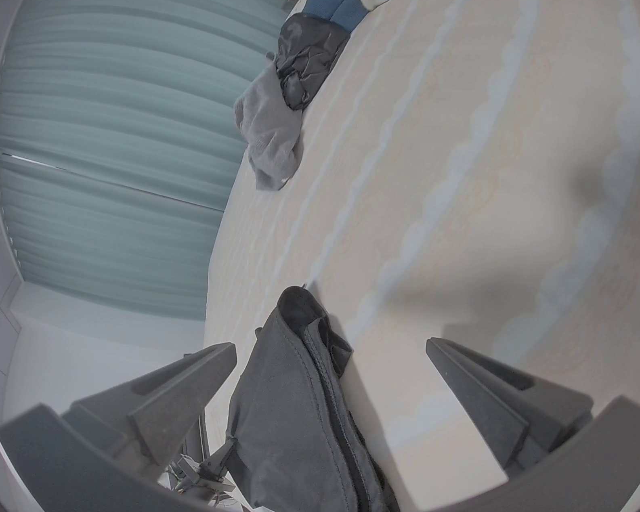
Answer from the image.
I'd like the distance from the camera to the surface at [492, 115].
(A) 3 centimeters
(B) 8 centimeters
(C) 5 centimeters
B
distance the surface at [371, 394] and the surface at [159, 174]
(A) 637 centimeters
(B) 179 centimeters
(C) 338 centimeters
B
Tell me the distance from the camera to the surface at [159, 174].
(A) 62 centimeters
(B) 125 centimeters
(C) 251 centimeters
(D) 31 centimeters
B
